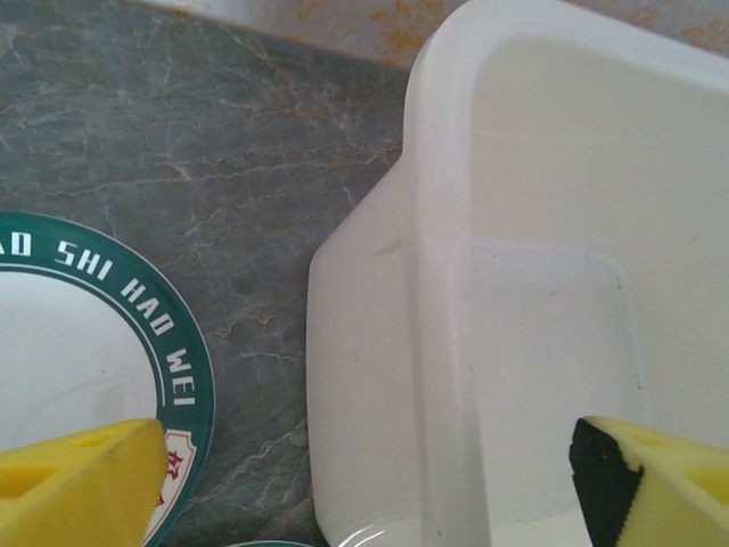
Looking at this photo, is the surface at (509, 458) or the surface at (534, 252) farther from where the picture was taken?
The surface at (534, 252)
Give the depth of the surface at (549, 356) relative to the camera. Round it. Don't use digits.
Thirty-three centimetres
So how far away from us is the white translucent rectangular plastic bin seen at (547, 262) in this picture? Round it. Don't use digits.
Thirty-four centimetres
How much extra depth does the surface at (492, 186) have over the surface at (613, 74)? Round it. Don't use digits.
Eight centimetres
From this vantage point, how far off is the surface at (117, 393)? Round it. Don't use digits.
Twenty-two centimetres
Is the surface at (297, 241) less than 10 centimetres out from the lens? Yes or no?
No
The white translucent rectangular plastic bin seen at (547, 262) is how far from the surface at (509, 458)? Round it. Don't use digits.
Fifteen centimetres
